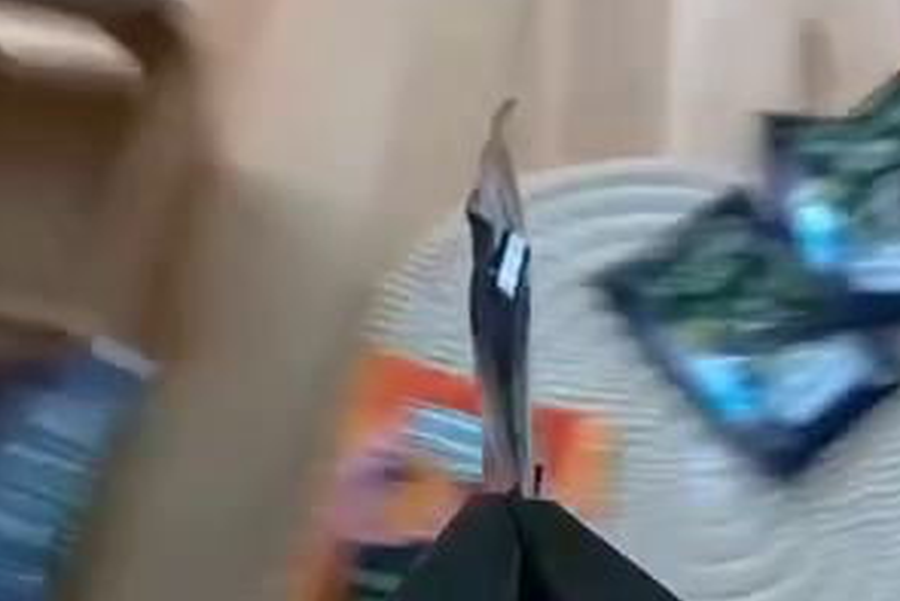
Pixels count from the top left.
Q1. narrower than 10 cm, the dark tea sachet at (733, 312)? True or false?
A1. True.

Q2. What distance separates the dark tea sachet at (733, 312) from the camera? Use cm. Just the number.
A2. 27.5

